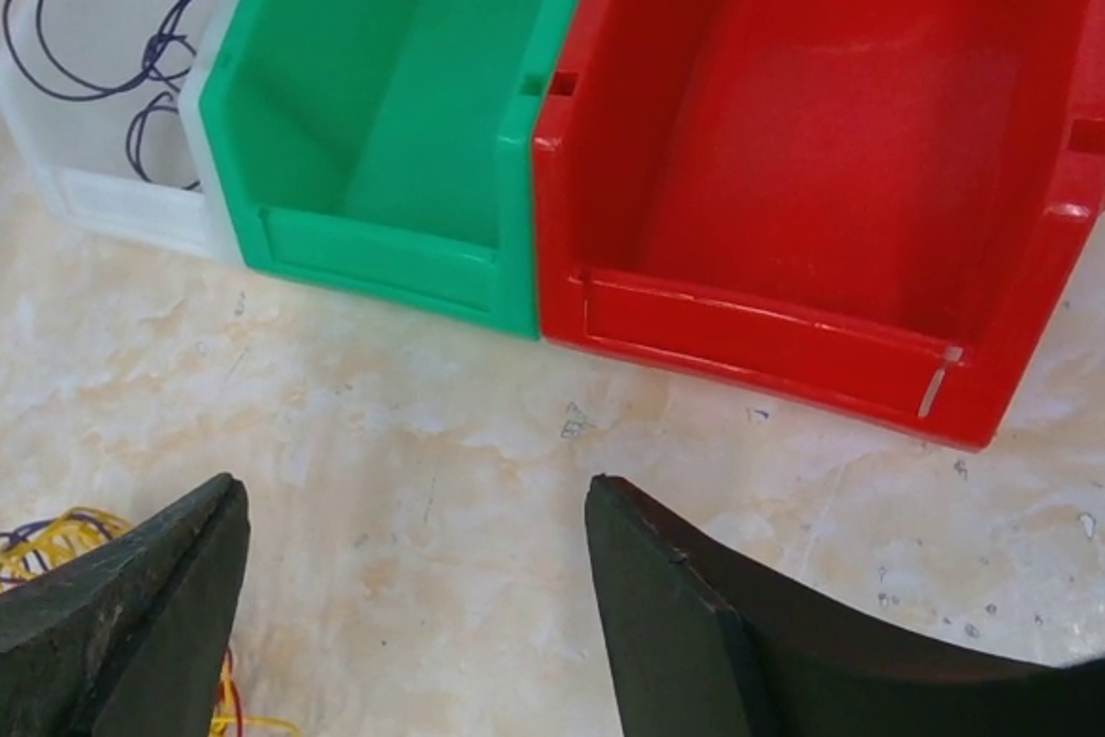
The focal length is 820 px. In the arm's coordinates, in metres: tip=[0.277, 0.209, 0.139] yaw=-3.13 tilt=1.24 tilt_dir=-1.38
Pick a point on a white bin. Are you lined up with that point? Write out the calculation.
White bin: pixel (104, 12)
Going straight down, the gripper lands at: (600, 558)
Error right in the picture ≈ -0.181 m
Error up in the picture ≈ 0.226 m
Picture right, in the arm's axes = (cos(yaw), sin(yaw)) = (cos(-3.13), sin(-3.13)) = (-1.000, -0.012)
Picture up, in the arm's axes = (-sin(yaw), cos(yaw)) = (0.012, -1.000)
Move = error right × picture right + error up × picture up = -0.181 × (-1.000, -0.012) + 0.226 × (0.012, -1.000) = (0.184, -0.224) m
Target = tip + move = (0.277, 0.209) + (0.184, -0.224) = (0.461, -0.015) m
Length of the move = √(0.184² + (-0.224)²) = 0.290 m
Lined up (within 0.02 m)? 0.290 ≥ 0.02, so no
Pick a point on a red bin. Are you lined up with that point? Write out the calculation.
Red bin: pixel (832, 131)
Going straight down, the gripper lands at: (600, 558)
Error right in the picture ≈ 0.084 m
Error up in the picture ≈ 0.127 m
Picture right, in the arm's axes = (cos(yaw), sin(yaw)) = (cos(-3.13), sin(-3.13)) = (-1.000, -0.012)
Picture up, in the arm's axes = (-sin(yaw), cos(yaw)) = (0.012, -1.000)
Move = error right × picture right + error up × picture up = 0.084 × (-1.000, -0.012) + 0.127 × (0.012, -1.000) = (-0.082, -0.128) m
Target = tip + move = (0.277, 0.209) + (-0.082, -0.128) = (0.195, 0.081) m
Length of the move = √((-0.082)² + (-0.128)²) = 0.152 m
Lined up (within 0.02 m)? 0.152 ≥ 0.02, so no
